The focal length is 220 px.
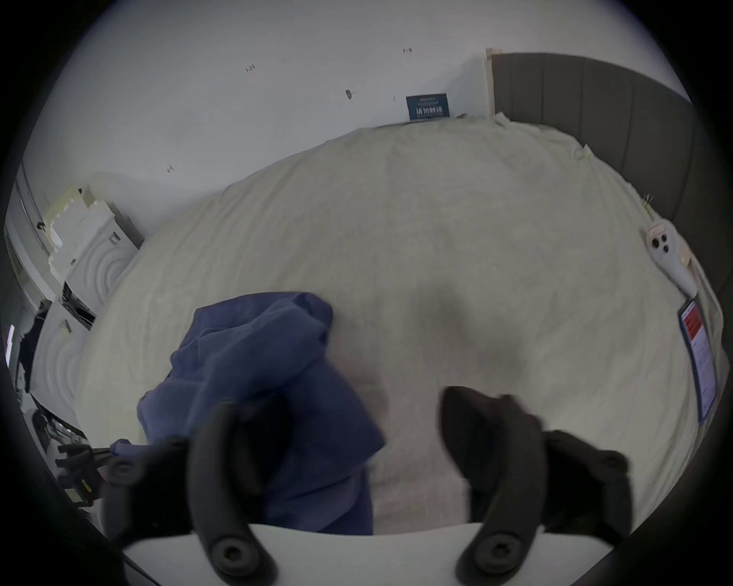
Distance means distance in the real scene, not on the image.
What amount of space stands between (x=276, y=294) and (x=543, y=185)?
406 mm

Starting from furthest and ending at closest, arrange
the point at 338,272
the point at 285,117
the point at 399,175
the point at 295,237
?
the point at 285,117
the point at 399,175
the point at 295,237
the point at 338,272

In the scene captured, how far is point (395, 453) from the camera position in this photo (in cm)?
12.3

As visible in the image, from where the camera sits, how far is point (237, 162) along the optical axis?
0.788 m

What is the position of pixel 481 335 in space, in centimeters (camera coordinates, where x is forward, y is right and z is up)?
(15.5, 9.1, -3.4)

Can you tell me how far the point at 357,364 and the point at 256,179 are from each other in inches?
30.03

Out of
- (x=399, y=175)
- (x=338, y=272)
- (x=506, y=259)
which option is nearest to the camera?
(x=506, y=259)

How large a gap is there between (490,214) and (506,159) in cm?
20.4

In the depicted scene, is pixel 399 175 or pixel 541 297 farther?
pixel 399 175

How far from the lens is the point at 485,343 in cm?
15.1

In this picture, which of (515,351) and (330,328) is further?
(330,328)

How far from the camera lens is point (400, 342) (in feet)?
0.560

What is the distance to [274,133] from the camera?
720 mm

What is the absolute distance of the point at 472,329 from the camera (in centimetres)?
16.0

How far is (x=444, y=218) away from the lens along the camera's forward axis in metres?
0.242

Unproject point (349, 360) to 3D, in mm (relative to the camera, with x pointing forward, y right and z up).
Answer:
(172, -14, -55)

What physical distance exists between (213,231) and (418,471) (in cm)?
58.8

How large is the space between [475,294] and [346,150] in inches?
21.80

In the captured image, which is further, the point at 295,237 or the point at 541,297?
the point at 295,237

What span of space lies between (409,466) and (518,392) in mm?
93

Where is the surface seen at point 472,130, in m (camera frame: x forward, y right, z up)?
(0.447, 0.293, 0.456)

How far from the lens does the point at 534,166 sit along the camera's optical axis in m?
0.270

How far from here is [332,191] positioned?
0.357 m
